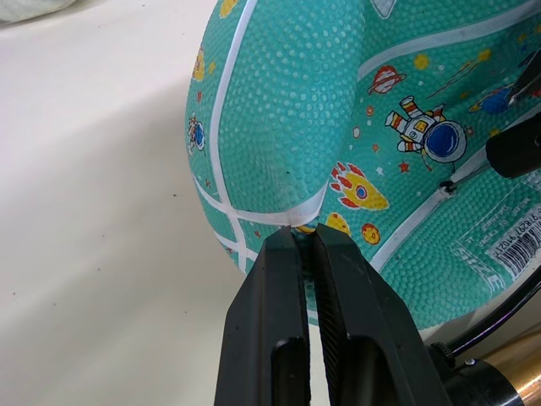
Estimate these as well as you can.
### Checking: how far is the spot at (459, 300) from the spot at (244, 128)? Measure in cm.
Estimated: 9.9 cm.

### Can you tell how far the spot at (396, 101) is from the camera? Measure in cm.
The camera is 13.9 cm from the spot at (396, 101).

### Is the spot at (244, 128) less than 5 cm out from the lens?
No

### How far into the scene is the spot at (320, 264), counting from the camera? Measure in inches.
Its depth is about 3.1 in.

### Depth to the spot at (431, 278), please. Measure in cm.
Close to 12.3 cm.

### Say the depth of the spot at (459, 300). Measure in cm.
The camera is 12.0 cm from the spot at (459, 300).

